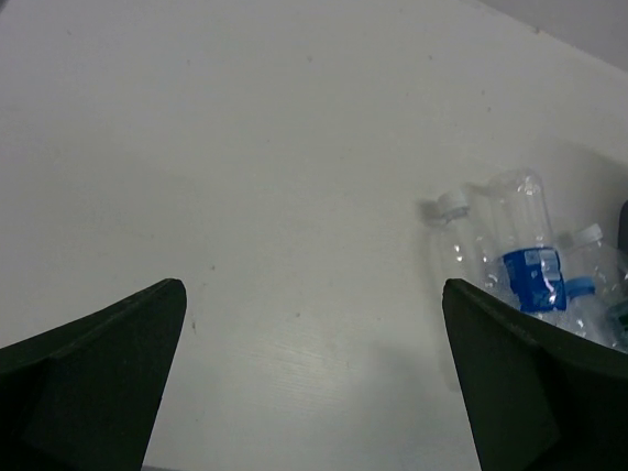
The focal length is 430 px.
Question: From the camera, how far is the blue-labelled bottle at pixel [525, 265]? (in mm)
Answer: 447

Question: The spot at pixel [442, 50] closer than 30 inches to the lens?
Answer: Yes.

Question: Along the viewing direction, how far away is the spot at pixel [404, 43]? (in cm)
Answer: 56.6

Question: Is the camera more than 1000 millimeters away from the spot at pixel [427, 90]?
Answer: No.

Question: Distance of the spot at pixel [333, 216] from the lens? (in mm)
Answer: 452

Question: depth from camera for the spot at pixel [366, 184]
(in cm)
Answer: 47.7

